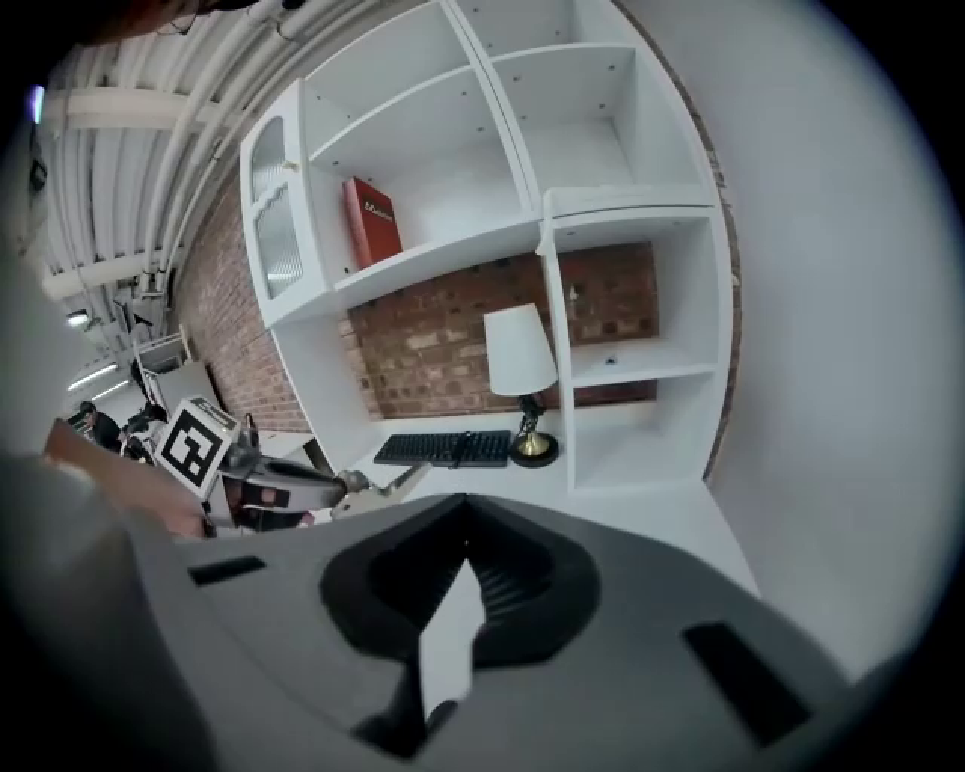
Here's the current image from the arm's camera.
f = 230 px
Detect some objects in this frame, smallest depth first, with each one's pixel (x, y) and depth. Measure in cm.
red book: [371, 219], 43.7 cm
white table lamp: [520, 359], 44.3 cm
black keyboard: [469, 448], 63.1 cm

